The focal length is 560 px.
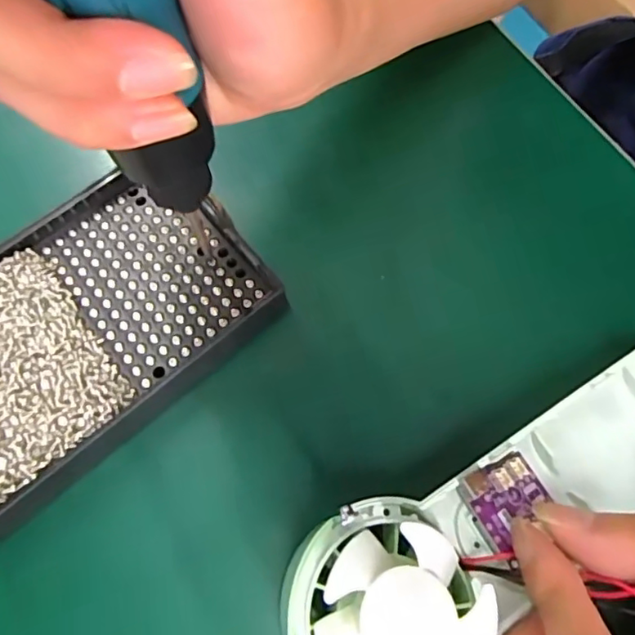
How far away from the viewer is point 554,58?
0.392 meters

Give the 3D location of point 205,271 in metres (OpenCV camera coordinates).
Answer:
(-0.046, -0.020, 0.229)

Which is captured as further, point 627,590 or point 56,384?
point 56,384

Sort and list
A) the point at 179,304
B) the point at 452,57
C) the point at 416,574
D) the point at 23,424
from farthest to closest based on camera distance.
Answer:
the point at 452,57 → the point at 179,304 → the point at 23,424 → the point at 416,574

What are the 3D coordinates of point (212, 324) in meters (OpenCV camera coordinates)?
(-0.041, 0.002, 0.222)

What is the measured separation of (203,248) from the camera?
0.231 metres

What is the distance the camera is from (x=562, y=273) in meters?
0.238

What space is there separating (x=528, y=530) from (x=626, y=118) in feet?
0.873

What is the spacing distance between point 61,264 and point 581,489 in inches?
8.49

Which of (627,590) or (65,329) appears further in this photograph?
(65,329)

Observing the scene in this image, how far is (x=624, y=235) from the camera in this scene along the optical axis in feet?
0.782

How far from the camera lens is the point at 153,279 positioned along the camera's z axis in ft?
0.747

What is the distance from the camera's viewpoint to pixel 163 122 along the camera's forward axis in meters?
0.129

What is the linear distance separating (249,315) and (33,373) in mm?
81

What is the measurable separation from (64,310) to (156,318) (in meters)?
0.035

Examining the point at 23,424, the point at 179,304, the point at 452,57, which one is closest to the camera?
the point at 23,424

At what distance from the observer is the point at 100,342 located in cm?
21.9

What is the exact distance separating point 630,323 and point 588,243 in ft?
0.126

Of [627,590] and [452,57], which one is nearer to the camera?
[627,590]

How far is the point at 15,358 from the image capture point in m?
0.210

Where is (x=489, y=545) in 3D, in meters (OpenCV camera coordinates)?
(0.055, 0.072, 0.185)

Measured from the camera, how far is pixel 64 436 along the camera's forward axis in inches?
8.00
